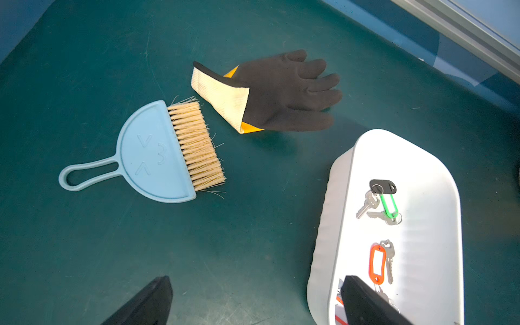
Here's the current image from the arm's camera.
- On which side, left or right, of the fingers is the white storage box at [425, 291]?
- right
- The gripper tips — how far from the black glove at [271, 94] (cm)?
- 21.3 cm
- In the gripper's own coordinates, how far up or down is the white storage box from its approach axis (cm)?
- down by 13.3 cm
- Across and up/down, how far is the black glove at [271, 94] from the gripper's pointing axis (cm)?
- right by 2.0 cm, then up by 6.6 cm
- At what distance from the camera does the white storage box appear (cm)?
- 22.1 cm
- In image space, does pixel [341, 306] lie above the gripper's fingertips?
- no
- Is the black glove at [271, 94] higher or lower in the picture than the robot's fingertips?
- higher
